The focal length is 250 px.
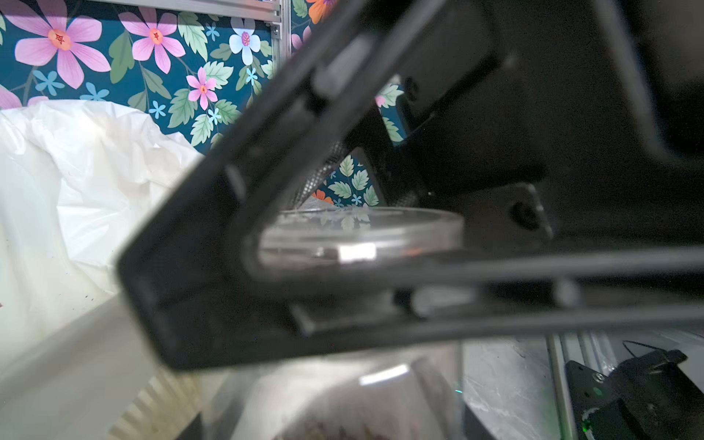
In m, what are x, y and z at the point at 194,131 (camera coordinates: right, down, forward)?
(-0.300, -0.174, 0.505)

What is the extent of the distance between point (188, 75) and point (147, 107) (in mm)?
95

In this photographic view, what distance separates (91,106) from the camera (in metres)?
0.203

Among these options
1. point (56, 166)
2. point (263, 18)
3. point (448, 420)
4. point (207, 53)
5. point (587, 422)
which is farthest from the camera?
point (263, 18)

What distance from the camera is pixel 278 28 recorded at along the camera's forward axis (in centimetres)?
57.3

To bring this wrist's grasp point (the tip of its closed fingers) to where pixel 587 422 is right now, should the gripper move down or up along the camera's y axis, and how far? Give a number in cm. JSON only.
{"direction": "down", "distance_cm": 20.6}

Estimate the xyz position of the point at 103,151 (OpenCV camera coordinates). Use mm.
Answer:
(-201, -57, 209)

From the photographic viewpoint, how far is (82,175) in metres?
0.205

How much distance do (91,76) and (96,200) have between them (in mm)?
272

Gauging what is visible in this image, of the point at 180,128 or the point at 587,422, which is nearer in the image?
the point at 587,422

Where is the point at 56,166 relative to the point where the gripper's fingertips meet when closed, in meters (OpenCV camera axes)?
(-0.228, -0.093, 0.101)

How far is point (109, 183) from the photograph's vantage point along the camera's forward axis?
21.5 centimetres

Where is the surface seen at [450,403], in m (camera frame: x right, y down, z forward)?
(0.028, 0.044, 0.063)

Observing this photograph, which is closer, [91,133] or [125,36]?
[91,133]

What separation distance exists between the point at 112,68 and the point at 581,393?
0.836 m

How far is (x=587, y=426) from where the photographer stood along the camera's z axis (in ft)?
1.087

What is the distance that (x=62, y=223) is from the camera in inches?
7.86

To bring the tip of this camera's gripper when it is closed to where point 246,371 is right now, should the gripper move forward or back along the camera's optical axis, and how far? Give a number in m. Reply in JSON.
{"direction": "back", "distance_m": 0.033}

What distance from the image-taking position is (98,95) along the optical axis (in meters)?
0.367

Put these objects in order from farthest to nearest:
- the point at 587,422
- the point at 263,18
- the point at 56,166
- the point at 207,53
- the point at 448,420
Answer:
the point at 263,18, the point at 207,53, the point at 587,422, the point at 56,166, the point at 448,420

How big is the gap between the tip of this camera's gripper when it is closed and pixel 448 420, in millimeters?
44

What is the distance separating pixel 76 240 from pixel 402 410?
0.908ft

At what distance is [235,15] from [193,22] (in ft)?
0.258

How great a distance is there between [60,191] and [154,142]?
78 millimetres

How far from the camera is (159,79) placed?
424mm

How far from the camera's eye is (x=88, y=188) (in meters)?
0.208

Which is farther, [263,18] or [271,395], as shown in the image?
[263,18]
